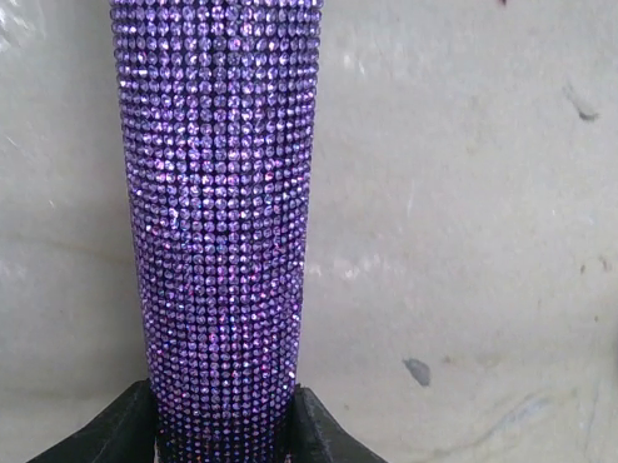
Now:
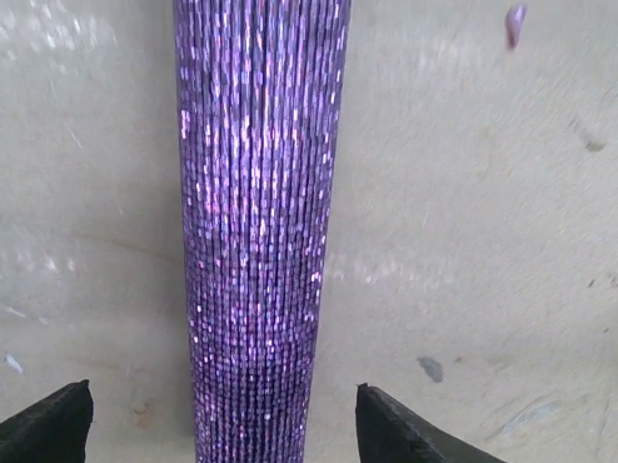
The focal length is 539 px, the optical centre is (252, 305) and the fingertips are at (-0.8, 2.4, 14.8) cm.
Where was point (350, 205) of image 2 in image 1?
[328, 189]
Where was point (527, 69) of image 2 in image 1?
[518, 28]
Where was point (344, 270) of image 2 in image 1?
[322, 265]
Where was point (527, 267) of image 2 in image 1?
[518, 253]
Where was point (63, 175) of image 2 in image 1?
out of view
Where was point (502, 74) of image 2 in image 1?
[492, 34]
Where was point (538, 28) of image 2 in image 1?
out of view
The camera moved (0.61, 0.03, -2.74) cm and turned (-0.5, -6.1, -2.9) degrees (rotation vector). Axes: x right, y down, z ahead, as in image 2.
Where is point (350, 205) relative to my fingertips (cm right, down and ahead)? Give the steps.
Match in image 1: (328, 189)
Lens distortion: small
Corrected for the turn = (328, 189) rotated by (0.5, 6.1, 2.9) degrees = (394, 187)
Parallax in x = 394 − 350 = 44 px
Pixels from centre = 394 − 252 = 142 px
Depth = (focal length × move right − pixels from centre × move ahead) / parallax = (539 × 0.61 − 142 × (-2.74)) / 44 = (328.79 − (-389.08)) / 44 = 717.87 / 44 = 16.3 cm
Right of the camera = (x − centre x) × depth / focal length = (350 − 252) × 16.3 / 539 = 3.0 cm
Down from the camera = (y − centre y) × depth / focal length = (205 − 305) × 16.3 / 539 = -3.0 cm
From the fingertips = (right, down, depth) − fingertips = (3.0, -3.0, 16.3) − (-0.8, 2.4, 14.8) = (3.8, -5.4, 1.5) cm
Between the fingers? no
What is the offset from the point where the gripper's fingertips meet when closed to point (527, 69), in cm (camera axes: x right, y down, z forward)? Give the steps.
Match in image 1: (518, 28)
Lens distortion: small
Corrected for the turn = (518, 28) rotated by (0.5, 6.1, 2.9) degrees = (610, 21)
Parallax in x = 610 − 527 = 83 px
Pixels from centre = 610 − 252 = 358 px
Depth = (focal length × move right − pixels from centre × move ahead) / parallax = (539 × 0.61 − 358 × (-2.74)) / 83 = (328.79 − (-980.92)) / 83 = 1309.71 / 83 = 15.8 cm
Right of the camera ≈ 8.2 cm
Down from the camera ≈ -7.0 cm
From the fingertips = (right, down, depth) − fingertips = (8.2, -7.0, 15.8) − (-0.8, 2.4, 14.8) = (9.0, -9.4, 1.0) cm
Between the fingers? no
